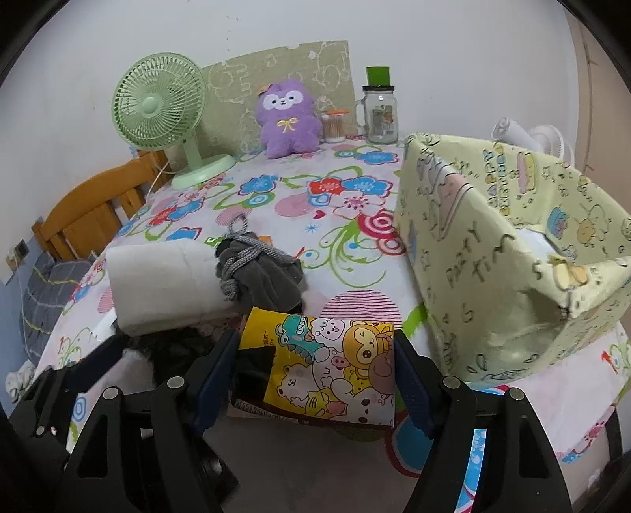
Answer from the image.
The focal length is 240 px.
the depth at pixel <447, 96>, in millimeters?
The depth is 496 mm.
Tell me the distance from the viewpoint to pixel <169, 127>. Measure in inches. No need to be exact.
Depth: 14 in.
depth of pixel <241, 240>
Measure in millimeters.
Close to 147 mm.
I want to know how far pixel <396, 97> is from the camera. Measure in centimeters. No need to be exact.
That's 52 cm.
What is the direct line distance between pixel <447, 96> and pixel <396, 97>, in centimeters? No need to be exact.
My estimate is 17 cm.
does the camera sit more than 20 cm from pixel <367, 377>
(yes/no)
no
